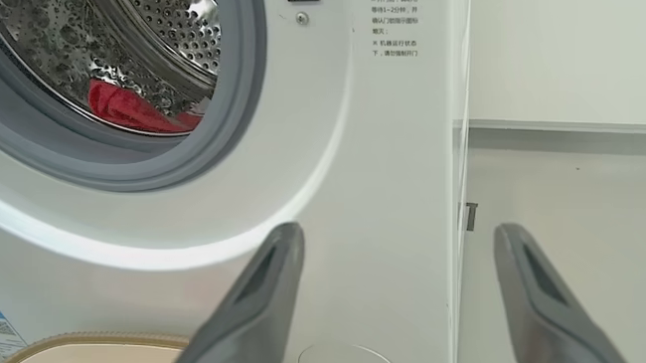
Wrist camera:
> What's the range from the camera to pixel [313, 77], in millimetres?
327 mm.
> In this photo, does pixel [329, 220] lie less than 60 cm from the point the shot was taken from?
Yes.
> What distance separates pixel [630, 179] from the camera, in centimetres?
82.0 cm.
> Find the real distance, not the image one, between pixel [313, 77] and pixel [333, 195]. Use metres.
0.085 m.
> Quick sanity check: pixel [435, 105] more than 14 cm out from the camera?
Yes.
